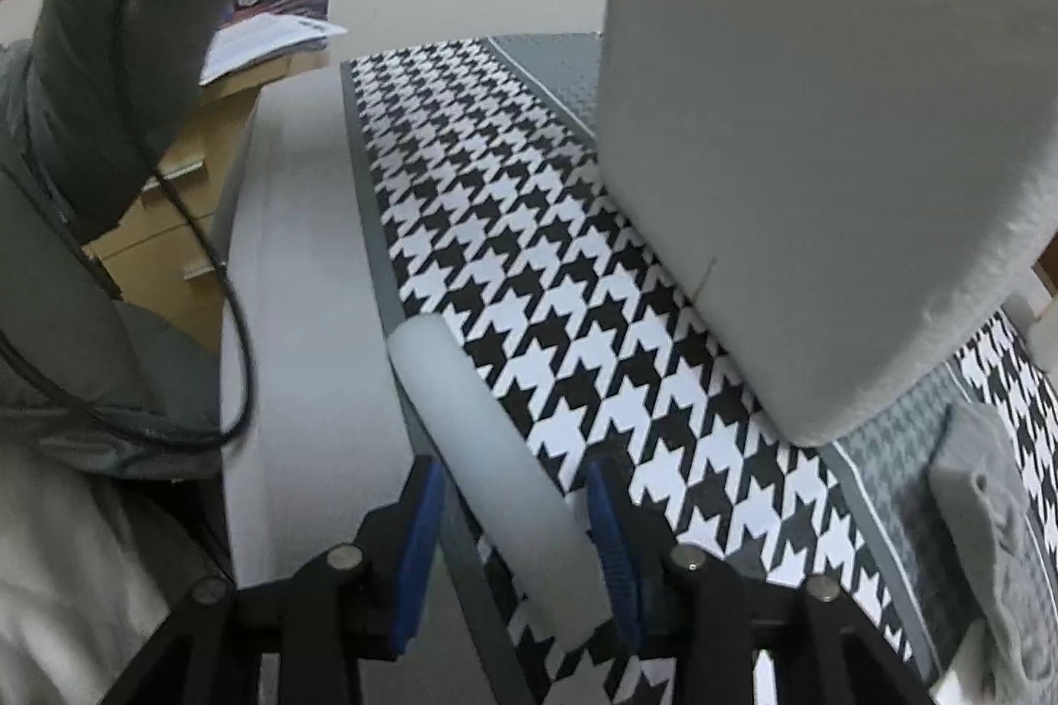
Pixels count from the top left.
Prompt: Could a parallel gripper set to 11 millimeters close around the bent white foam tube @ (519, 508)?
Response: no

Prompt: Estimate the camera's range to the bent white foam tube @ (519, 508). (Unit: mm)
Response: 118 millimeters

